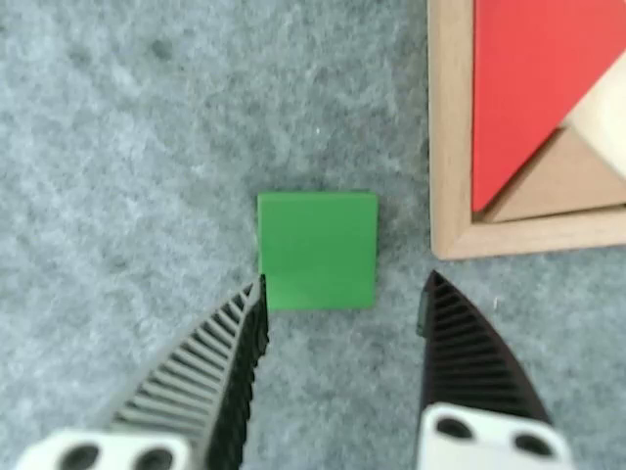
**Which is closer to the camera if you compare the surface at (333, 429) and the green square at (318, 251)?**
green square at (318, 251)

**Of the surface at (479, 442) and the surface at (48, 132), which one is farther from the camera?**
surface at (48, 132)

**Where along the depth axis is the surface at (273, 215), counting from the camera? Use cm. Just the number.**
12.9

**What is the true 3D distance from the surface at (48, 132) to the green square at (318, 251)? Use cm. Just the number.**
8.7

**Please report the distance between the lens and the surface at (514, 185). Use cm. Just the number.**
13.3

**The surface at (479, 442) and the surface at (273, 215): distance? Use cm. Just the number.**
7.9

